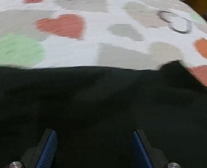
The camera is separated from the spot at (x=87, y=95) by 0.176 meters.
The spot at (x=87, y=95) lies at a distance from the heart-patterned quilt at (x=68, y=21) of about 0.193 meters.
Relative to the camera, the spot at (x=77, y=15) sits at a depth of 0.330 meters.
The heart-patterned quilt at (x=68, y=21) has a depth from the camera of 0.308 meters.
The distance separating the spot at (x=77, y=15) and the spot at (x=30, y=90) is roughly 0.226 meters.
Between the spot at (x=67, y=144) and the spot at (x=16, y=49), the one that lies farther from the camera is the spot at (x=16, y=49).
